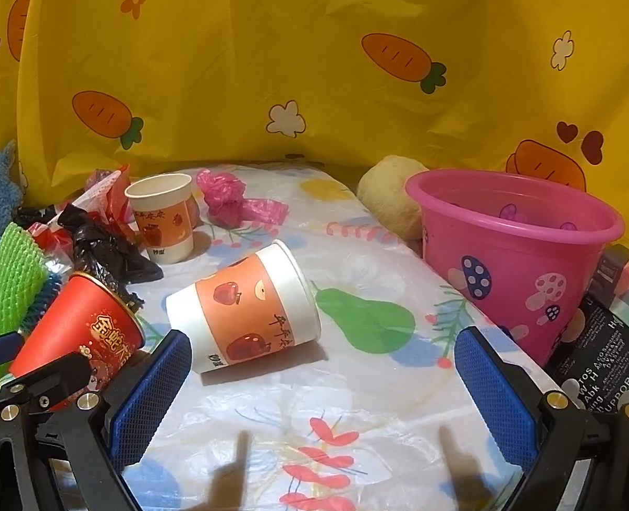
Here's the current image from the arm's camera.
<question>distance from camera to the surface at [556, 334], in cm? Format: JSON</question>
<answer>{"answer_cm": 24.2}</answer>
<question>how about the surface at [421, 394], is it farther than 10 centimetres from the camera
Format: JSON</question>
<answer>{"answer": true}</answer>
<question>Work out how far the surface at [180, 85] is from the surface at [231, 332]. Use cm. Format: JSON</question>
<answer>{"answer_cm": 43.7}</answer>
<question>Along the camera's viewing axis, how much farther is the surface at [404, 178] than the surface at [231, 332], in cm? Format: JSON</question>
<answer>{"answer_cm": 29.5}</answer>
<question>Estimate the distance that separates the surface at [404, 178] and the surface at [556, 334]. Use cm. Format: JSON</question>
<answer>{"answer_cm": 31.2}</answer>
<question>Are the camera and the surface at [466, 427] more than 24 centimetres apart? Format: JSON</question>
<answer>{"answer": false}</answer>
